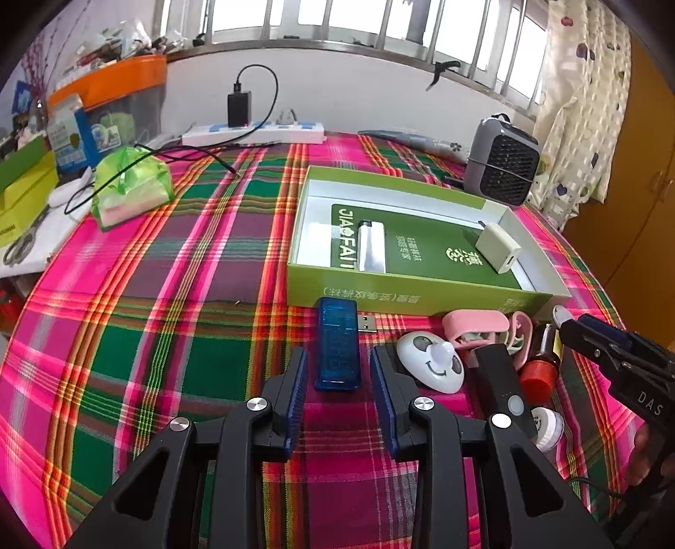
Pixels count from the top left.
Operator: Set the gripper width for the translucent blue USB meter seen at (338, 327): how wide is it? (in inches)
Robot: About 0.8 in
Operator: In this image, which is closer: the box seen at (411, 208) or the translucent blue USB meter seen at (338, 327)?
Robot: The translucent blue USB meter
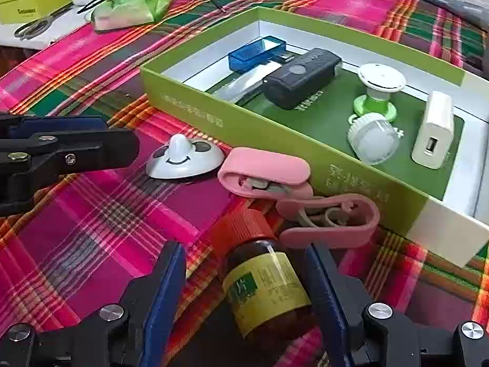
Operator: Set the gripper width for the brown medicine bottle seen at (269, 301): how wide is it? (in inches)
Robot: About 1.1 in
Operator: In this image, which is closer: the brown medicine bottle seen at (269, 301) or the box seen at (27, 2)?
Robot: The brown medicine bottle
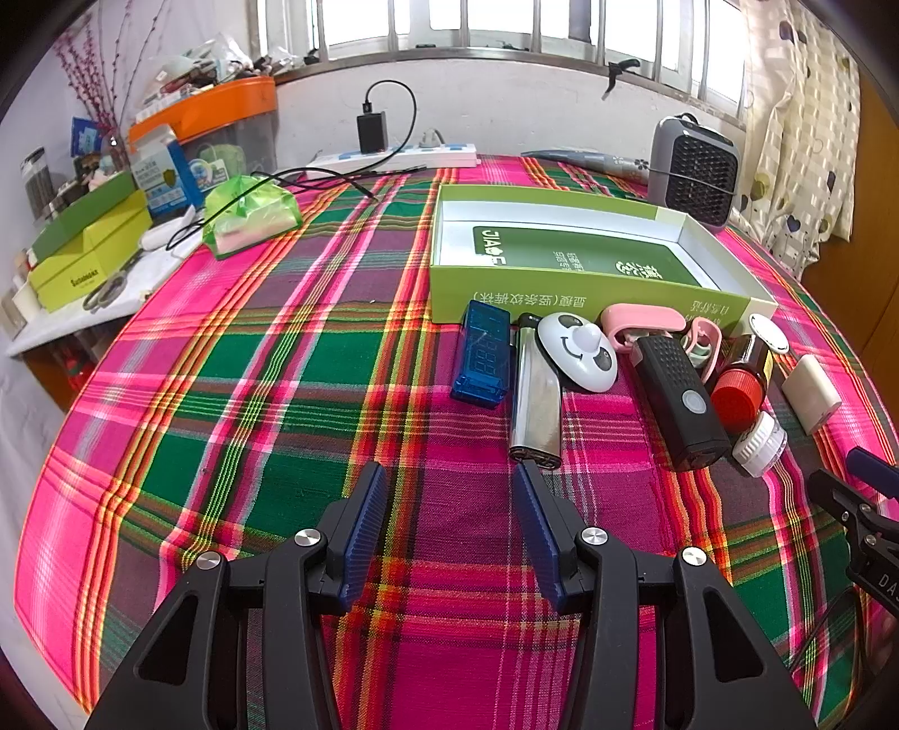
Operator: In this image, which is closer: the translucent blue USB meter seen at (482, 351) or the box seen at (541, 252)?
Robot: The translucent blue USB meter
